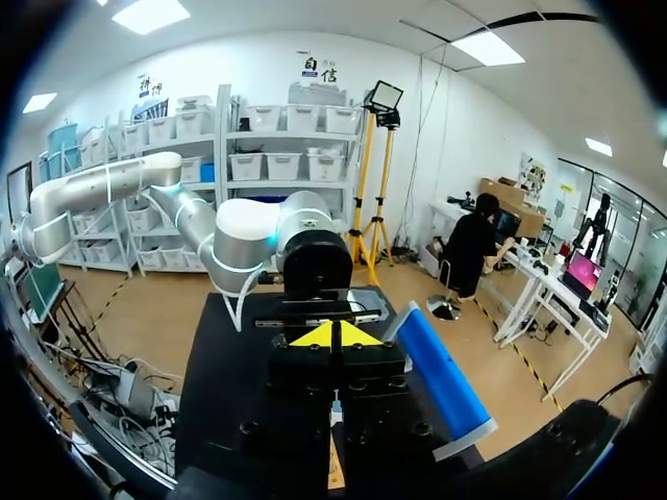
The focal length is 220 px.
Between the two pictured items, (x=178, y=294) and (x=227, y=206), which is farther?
(x=178, y=294)

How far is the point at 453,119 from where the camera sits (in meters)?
2.235

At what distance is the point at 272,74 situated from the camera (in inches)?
65.87

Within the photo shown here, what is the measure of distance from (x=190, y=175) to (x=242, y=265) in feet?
5.875

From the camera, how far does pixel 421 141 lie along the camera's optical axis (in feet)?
7.560

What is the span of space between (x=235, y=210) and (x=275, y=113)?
161.4 cm

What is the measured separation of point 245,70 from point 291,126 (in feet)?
3.276

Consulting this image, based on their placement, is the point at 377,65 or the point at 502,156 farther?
the point at 502,156

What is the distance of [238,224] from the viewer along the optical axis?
309mm

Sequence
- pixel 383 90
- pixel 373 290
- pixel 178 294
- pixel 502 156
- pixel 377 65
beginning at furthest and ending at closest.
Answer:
pixel 502 156
pixel 377 65
pixel 178 294
pixel 383 90
pixel 373 290

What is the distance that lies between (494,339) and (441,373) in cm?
183.9

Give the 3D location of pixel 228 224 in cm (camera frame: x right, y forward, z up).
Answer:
(-16.6, 30.5, 3.0)

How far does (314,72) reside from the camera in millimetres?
1752

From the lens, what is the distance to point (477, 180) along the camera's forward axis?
2.714 m

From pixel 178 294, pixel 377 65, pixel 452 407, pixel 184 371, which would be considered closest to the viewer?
pixel 452 407

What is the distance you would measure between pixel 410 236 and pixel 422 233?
8.02 inches

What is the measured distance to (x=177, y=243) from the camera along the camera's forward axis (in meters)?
1.824

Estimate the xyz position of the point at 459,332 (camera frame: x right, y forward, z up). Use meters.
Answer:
(1.058, 1.603, -0.778)

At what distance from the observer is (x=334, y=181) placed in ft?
6.013

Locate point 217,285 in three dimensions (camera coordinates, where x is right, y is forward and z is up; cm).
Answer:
(-22.1, 35.5, -7.7)

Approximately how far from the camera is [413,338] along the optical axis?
36.9 centimetres

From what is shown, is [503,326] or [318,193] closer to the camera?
[503,326]

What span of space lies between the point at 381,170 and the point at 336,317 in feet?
7.857
